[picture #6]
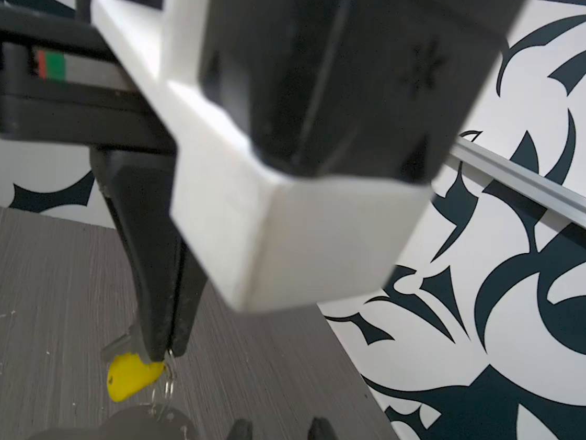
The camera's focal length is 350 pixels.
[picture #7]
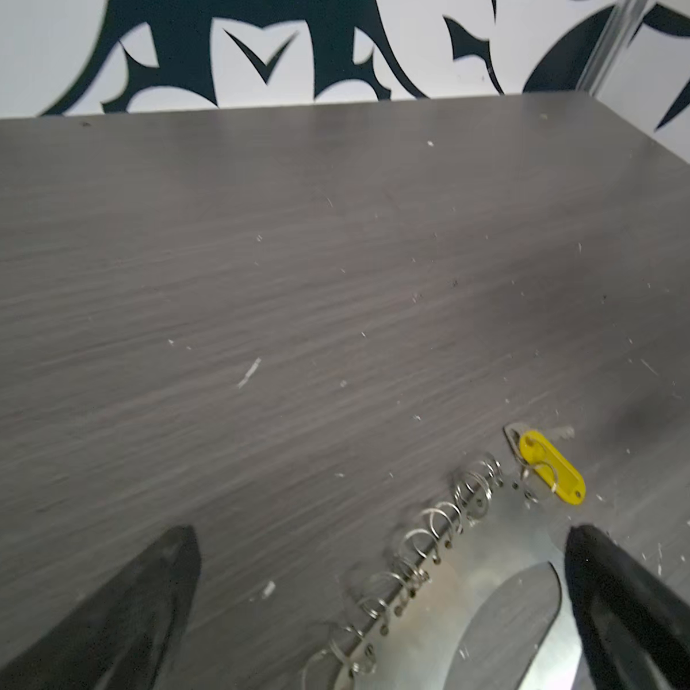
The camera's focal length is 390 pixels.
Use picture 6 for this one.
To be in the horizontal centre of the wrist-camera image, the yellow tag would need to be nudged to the right.
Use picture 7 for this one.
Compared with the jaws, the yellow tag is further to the right in the image.
